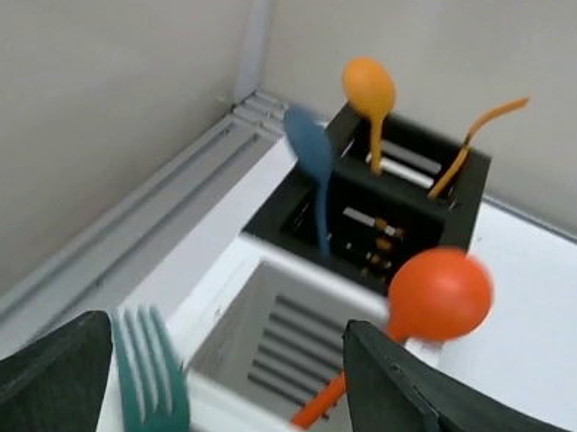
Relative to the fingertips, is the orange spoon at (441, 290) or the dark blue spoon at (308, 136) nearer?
the orange spoon
